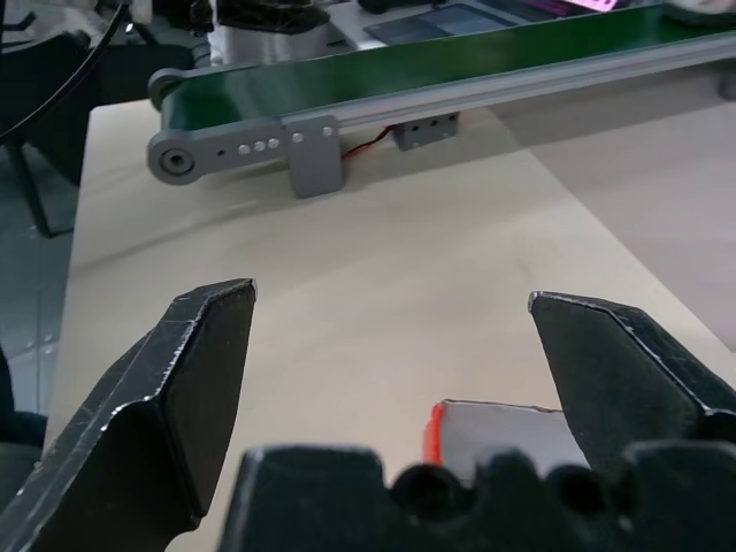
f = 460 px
**Question:** Where along the depth axis is point x=168, y=250, counting from the camera? A rough figure will do. Write numbers in words.
**Answer:** thirty-two centimetres

**Question:** What's the depth to point x=658, y=328? A rough figure will do. Write numbers in words.
**Answer:** seven centimetres

**Question:** Estimate the camera's range to point x=618, y=338. A rough figure will do. Write numbers in words.
**Answer:** seven centimetres

**Question:** How far apart are point x=307, y=281 and point x=593, y=304 in real space, point to point? A rough figure will do. Write numbers in words.
**Answer:** twenty-three centimetres

